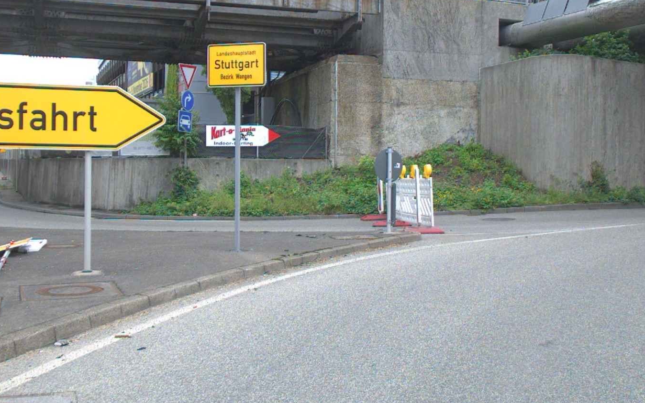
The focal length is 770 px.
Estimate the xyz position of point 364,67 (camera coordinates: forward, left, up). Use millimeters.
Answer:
(25329, -1390, 4192)

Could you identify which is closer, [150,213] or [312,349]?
[312,349]

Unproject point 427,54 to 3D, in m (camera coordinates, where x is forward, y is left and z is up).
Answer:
(26.01, -3.53, 4.71)

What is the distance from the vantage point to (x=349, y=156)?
82.9ft

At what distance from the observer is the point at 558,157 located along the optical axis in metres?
23.4

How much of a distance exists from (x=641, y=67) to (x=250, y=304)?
19.8 m

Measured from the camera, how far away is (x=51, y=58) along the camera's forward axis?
98.5 ft

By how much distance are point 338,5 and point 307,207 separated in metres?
7.24

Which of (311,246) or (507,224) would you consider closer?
(311,246)

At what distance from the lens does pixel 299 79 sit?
28.4 m

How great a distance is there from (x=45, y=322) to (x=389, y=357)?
3.01 metres

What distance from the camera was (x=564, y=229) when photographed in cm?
1578

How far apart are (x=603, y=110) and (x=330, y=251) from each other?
1495 cm

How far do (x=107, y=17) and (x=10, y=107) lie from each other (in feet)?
62.7

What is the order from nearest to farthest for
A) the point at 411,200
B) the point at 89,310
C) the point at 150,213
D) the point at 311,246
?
the point at 89,310 → the point at 311,246 → the point at 411,200 → the point at 150,213

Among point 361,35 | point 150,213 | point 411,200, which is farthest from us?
point 361,35

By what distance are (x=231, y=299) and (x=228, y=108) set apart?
162 ft

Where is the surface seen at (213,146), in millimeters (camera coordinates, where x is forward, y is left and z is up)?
(23951, 3405, 1639)

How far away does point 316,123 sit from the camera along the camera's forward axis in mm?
26605

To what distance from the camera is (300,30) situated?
29265 millimetres

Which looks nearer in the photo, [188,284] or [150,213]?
[188,284]

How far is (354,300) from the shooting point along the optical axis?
8686mm

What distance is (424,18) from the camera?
2592 centimetres
